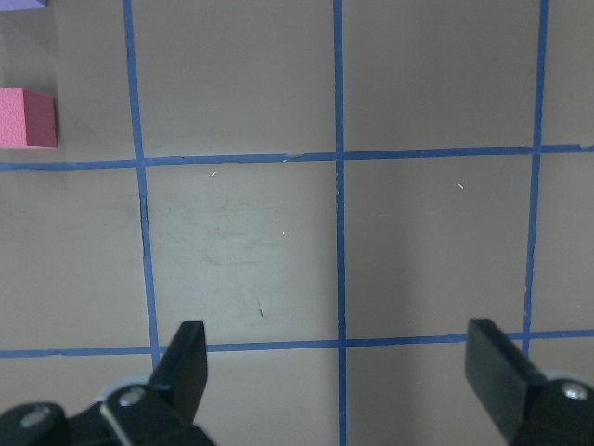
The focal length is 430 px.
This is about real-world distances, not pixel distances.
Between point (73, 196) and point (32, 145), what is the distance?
0.079 m

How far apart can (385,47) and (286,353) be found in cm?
39.7

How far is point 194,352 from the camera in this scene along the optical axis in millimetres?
129

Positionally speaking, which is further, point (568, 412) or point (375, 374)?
point (375, 374)

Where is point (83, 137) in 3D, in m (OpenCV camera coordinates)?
(-0.264, -0.099, 0.516)

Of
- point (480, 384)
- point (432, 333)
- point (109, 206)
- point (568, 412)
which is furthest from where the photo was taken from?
point (432, 333)

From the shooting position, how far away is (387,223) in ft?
1.774

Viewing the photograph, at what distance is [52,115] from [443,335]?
1.808 feet

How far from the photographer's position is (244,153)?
20.61 inches

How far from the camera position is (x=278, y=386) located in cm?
57.1

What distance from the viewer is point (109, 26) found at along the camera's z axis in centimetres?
49.6

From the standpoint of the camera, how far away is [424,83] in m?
0.515

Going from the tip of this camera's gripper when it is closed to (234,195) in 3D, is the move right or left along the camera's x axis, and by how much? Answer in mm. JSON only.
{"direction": "left", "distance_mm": 97}

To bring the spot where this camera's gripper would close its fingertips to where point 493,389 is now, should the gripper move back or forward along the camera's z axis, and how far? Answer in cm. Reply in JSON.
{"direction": "back", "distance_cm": 3.6}

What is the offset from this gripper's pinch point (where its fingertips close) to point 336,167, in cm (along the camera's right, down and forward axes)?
(2.7, -10.4, 36.9)

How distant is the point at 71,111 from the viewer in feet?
1.676

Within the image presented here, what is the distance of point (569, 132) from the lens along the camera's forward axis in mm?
528

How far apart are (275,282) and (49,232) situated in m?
0.285

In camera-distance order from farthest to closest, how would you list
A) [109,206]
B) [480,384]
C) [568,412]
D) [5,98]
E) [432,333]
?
[432,333], [109,206], [5,98], [480,384], [568,412]

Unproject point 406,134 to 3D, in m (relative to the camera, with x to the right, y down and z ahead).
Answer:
(0.122, -0.105, 0.524)

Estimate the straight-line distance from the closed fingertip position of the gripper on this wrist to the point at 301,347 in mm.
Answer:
425

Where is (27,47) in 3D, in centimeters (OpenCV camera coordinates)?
(-32.0, -20.0, 49.8)

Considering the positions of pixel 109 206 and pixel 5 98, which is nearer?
pixel 5 98

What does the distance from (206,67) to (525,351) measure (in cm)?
54.2

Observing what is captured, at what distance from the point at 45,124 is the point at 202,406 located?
399mm

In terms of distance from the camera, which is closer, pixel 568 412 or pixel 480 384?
pixel 568 412

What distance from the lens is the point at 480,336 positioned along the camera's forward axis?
132 millimetres
